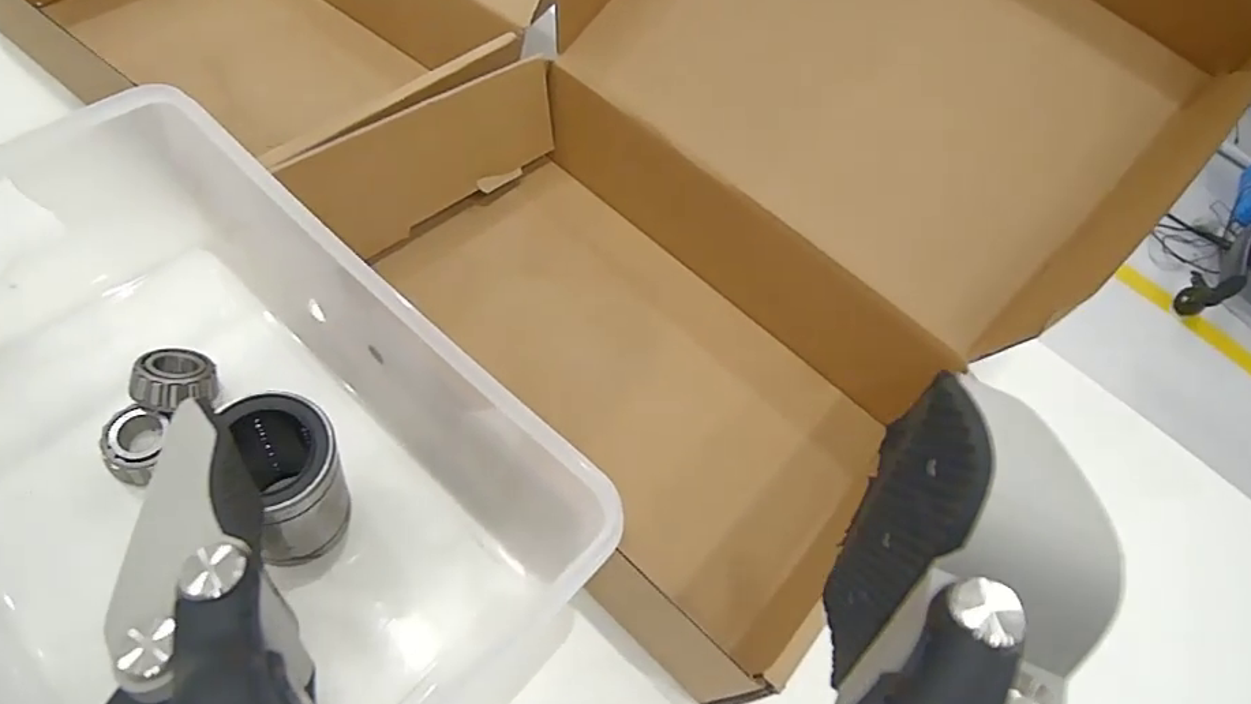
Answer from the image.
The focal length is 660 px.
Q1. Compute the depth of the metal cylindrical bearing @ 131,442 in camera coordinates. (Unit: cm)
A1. about 29.8 cm

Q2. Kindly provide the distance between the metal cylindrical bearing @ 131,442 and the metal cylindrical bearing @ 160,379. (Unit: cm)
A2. about 3.6 cm

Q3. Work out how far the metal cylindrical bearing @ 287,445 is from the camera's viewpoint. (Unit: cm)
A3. about 26.5 cm

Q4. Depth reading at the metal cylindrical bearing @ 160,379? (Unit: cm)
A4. about 28.9 cm

